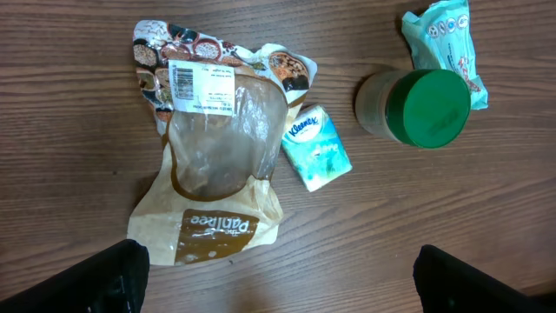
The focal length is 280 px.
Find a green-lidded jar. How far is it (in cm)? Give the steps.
Location: (412, 103)
Endpoints: (413, 70), (413, 145)
Apparent size = 145 - 70 = 75 px
Physical size: about 6.3 cm
Distance = focal length * physical size / apparent size = 280 * 6.3 / 75 = 23.5 cm
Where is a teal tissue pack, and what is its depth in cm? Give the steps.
Location: (311, 143)
Endpoints: (297, 117), (332, 179)
Apparent size = sqrt((332 - 297)^2 + (179 - 117)^2) = 71 px
Physical size: about 7.2 cm
Distance = focal length * physical size / apparent size = 280 * 7.2 / 71 = 28.4 cm
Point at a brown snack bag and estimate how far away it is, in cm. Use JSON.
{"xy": [224, 91], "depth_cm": 22.0}
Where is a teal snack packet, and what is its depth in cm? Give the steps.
Location: (435, 31)
Endpoints: (414, 65), (474, 52)
Apparent size = sqrt((474 - 414)^2 + (65 - 52)^2) = 61 px
Physical size: about 6.2 cm
Distance = focal length * physical size / apparent size = 280 * 6.2 / 61 = 28.5 cm
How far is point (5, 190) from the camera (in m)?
0.250
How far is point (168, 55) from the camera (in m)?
0.206
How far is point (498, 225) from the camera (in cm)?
40.0
